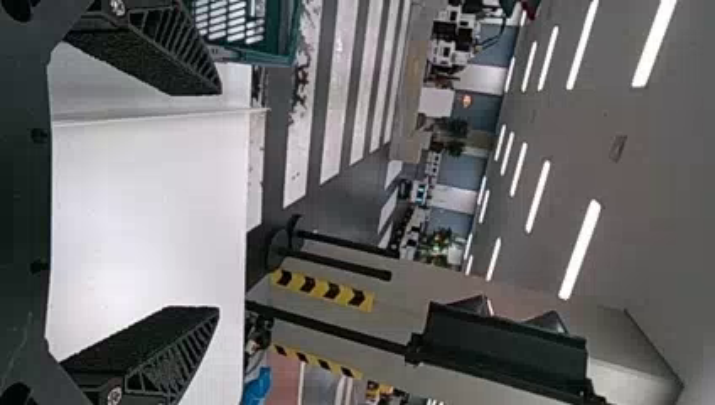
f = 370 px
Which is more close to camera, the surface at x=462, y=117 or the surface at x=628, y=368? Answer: The surface at x=628, y=368.
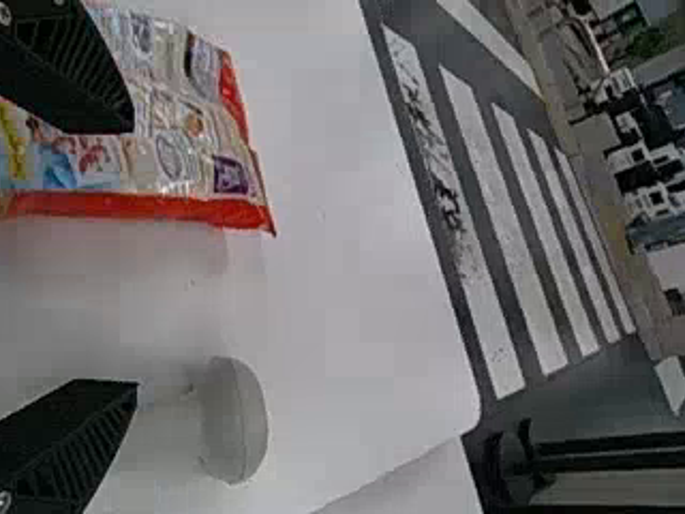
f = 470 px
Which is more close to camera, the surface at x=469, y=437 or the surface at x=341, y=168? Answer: The surface at x=341, y=168.
